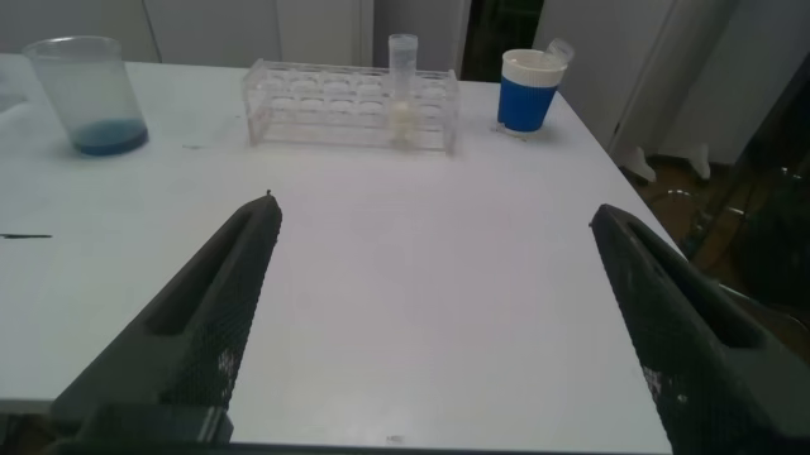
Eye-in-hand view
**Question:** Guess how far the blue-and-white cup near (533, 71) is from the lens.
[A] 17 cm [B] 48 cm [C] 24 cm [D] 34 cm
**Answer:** B

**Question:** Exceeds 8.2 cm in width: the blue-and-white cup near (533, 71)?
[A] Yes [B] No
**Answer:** B

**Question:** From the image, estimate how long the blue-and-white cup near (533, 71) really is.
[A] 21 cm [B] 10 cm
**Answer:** B

